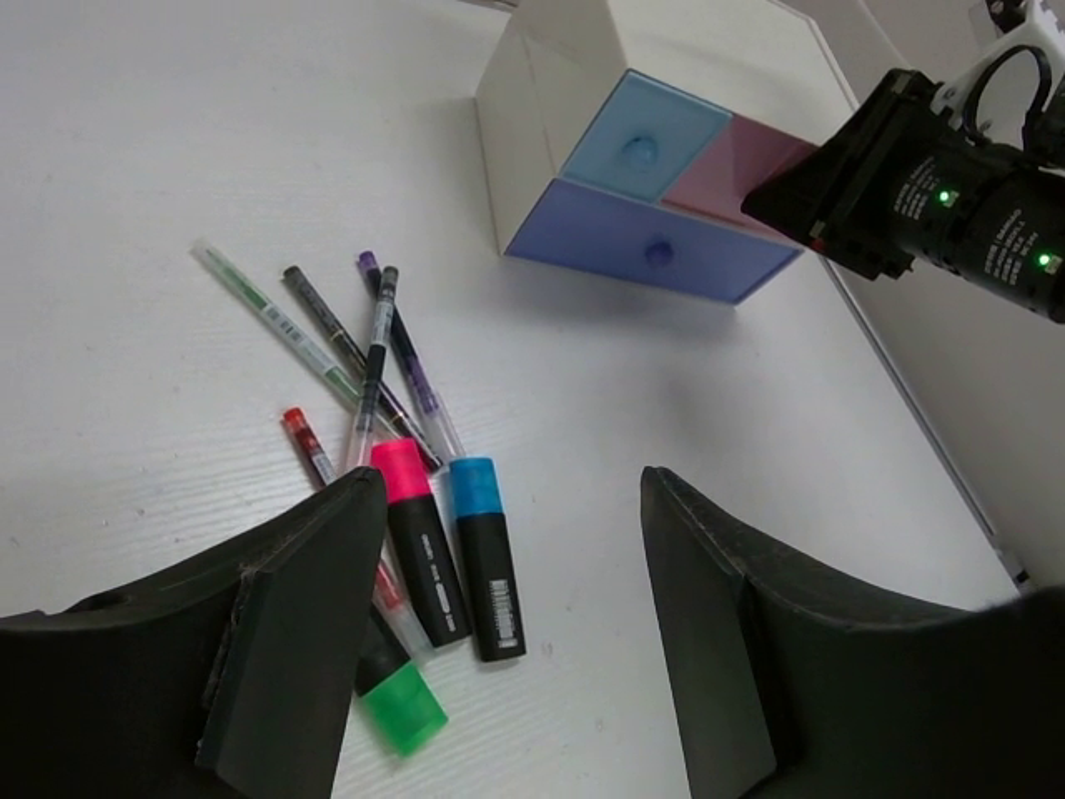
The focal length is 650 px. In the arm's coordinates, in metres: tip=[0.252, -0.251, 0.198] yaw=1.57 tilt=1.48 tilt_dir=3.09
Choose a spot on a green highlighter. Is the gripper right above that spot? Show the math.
Green highlighter: at (405, 711)
Spot straight below the gripper: (332, 650)
Error right in the picture ≈ 0.032 m
Error up in the picture ≈ -0.025 m
Picture right, in the arm's axes = (cos(yaw), sin(yaw)) = (cos(1.57), sin(1.57)) = (0.001, 1.000)
Picture up, in the arm's axes = (-sin(yaw), cos(yaw)) = (-1.000, 0.001)
Move = error right * picture right + error up * picture up = 0.032 * (0.001, 1.000) + (-0.025) * (-1.000, 0.001) = (0.025, 0.032) m
Target = tip + move = (0.252, -0.251) + (0.025, 0.032) = (0.277, -0.219) m
Length of the move = sqrt(0.025^2 + 0.032^2) = 0.041 m
Lined up (within 0.02 m)? 0.041 >= 0.02, so no
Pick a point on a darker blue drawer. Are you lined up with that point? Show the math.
Darker blue drawer: at (578, 228)
Spot straight below the gripper: (332, 650)
Error right in the picture ≈ 0.108 m
Error up in the picture ≈ 0.272 m
Picture right, in the arm's axes = (cos(yaw), sin(yaw)) = (cos(1.57), sin(1.57)) = (0.001, 1.000)
Picture up, in the arm's axes = (-sin(yaw), cos(yaw)) = (-1.000, 0.001)
Move = error right * picture right + error up * picture up = 0.108 * (0.001, 1.000) + 0.272 * (-1.000, 0.001) = (-0.272, 0.108) m
Target = tip + move = (0.252, -0.251) + (-0.272, 0.108) = (-0.020, -0.143) m
Length of the move = sqrt((-0.272)^2 + 0.108^2) = 0.293 m
Lined up (within 0.02 m)? 0.293 >= 0.02, so no
